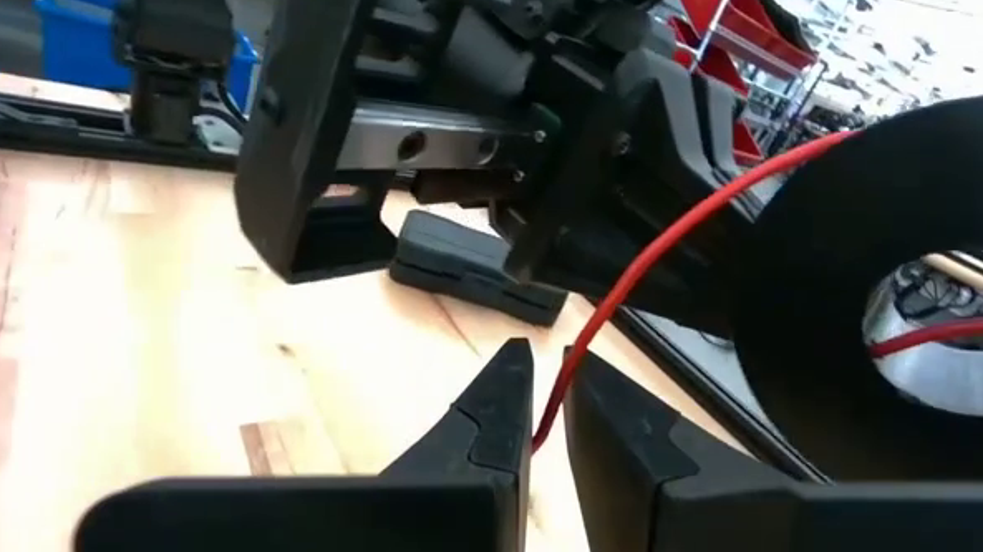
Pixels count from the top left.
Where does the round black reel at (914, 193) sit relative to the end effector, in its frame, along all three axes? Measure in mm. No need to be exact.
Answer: 52 mm to the right, 39 mm up, 16 mm back
